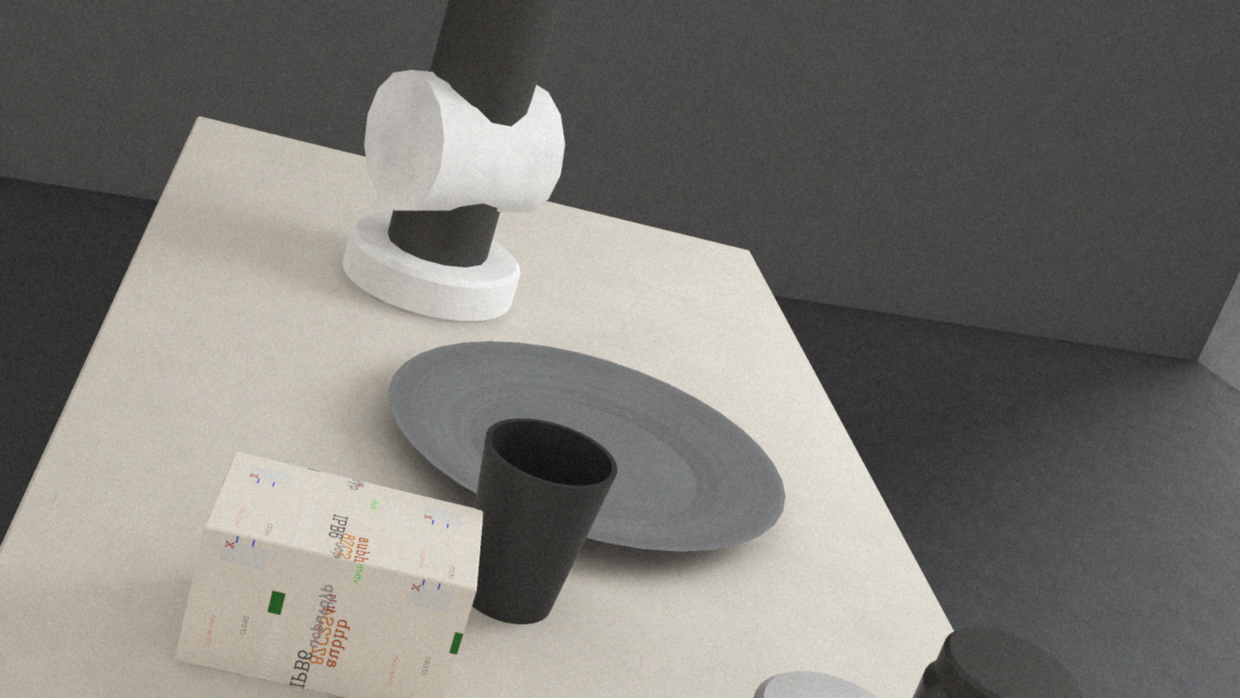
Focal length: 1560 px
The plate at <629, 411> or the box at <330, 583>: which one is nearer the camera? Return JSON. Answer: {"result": "box"}
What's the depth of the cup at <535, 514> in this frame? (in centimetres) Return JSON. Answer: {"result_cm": 78.5}
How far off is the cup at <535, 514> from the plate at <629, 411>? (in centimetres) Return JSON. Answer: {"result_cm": 31.4}
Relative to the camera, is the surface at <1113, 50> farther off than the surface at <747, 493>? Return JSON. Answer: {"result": true}
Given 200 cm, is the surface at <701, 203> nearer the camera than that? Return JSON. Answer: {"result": false}
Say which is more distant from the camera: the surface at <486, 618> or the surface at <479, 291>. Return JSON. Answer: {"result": "surface at <479, 291>"}
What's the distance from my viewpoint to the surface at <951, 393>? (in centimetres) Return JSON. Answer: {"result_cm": 372.7}
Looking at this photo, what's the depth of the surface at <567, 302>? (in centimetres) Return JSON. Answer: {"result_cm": 127.1}
